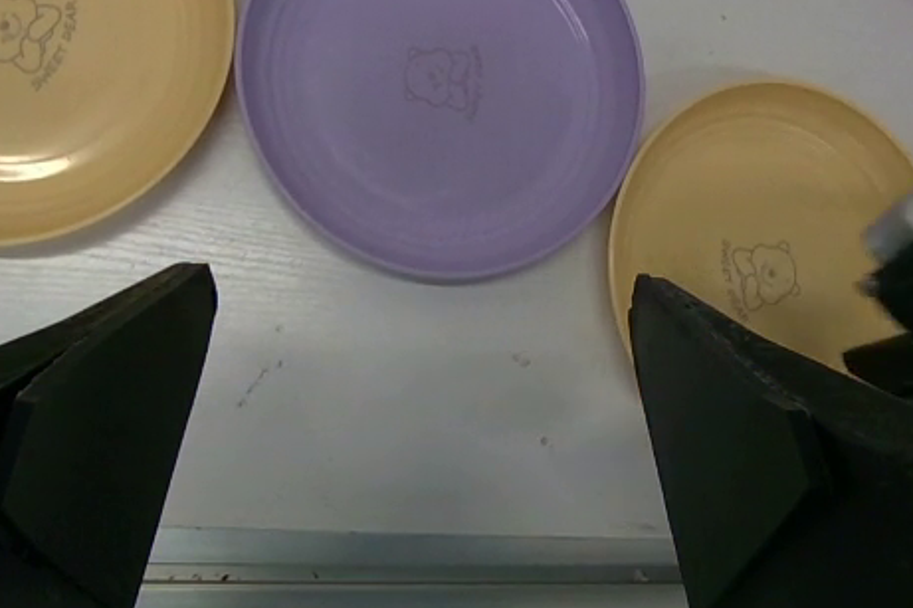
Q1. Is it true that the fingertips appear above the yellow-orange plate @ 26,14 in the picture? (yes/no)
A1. No.

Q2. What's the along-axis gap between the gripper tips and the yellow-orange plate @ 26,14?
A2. 20.7 centimetres.

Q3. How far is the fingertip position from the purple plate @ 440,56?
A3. 26.1 centimetres.

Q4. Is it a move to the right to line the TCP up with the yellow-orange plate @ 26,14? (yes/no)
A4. No.

